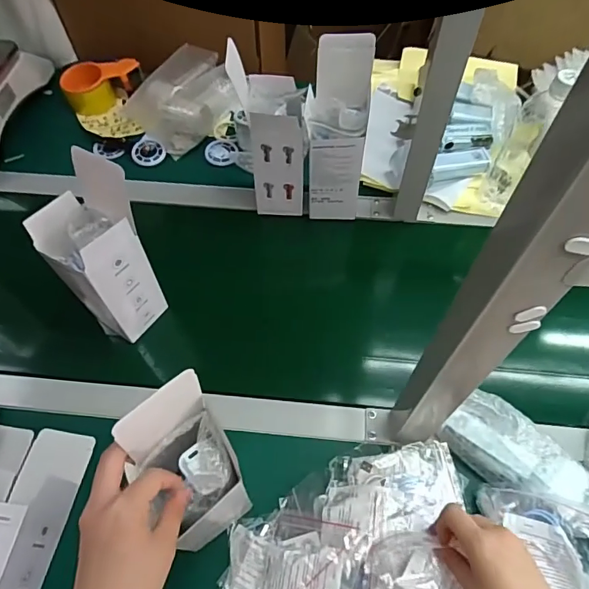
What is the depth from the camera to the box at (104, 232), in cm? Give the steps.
Opposite edges: (73, 146), (134, 342)
Real size across the line of sight ≈ 24.4 cm
Size in the image = √((134 - 73)² + (342 - 146)²) = 205 px
Focal length ≈ 460 px
Depth = focal length × real size / size in the image = 460 × 24.4 / 205 = 54.8 cm
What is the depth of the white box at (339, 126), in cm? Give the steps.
Opposite edges: (343, 33), (327, 219)
Real size across the line of sight ≈ 25.7 cm
Size in the image = √((343 - 327)² + (219 - 33)²) = 187 px
Depth = focal length × real size / size in the image = 460 × 25.7 / 187 = 63.2 cm
